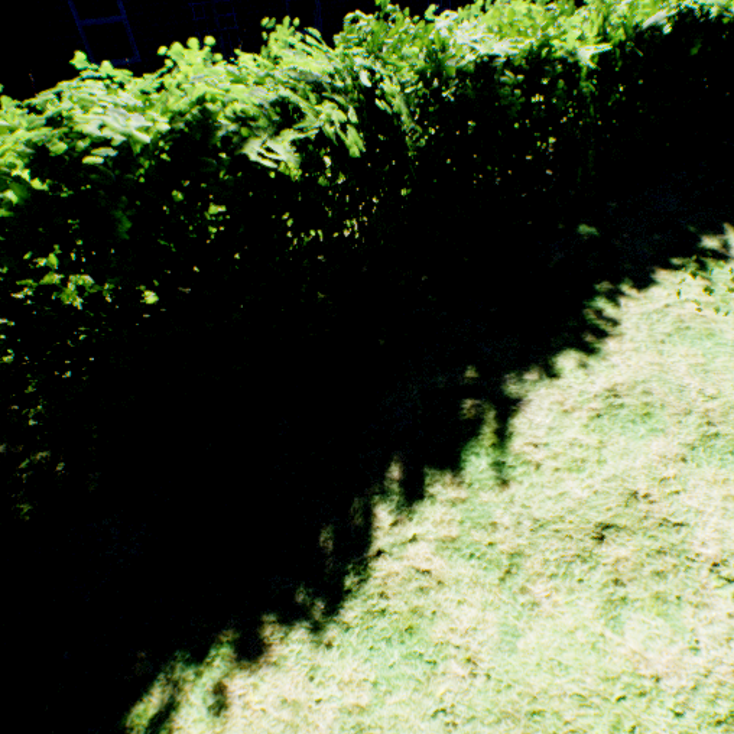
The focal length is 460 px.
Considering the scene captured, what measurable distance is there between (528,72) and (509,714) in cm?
533

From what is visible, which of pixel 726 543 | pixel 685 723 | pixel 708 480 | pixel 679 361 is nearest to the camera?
pixel 685 723

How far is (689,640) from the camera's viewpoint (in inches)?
109

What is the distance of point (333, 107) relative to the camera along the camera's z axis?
3.32m

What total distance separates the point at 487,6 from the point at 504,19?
0.43 metres

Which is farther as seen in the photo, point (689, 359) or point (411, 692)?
point (689, 359)

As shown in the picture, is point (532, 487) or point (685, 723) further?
point (532, 487)

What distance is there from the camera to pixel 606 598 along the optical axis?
9.88ft

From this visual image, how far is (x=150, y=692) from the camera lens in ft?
9.09

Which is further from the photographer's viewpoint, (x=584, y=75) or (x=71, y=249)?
(x=584, y=75)

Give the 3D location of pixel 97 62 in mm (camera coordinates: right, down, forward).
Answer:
(-5848, -6618, 10292)

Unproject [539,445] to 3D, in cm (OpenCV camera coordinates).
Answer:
(142, 65, 373)

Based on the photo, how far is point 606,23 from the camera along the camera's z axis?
518 cm

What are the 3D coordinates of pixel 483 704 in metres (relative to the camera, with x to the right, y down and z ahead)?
(0.68, 1.97, 2.66)

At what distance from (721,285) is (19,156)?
6492 millimetres

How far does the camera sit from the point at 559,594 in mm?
3071

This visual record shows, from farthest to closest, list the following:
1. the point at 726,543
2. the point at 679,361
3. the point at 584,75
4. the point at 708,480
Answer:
the point at 584,75 → the point at 679,361 → the point at 708,480 → the point at 726,543

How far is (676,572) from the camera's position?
3028 mm

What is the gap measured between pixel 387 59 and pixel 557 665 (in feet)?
15.9

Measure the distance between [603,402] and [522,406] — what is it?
2.29 ft

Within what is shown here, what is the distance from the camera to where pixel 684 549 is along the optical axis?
311 centimetres

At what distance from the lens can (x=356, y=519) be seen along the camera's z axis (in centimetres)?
348

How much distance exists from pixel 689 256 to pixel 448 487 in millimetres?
4544
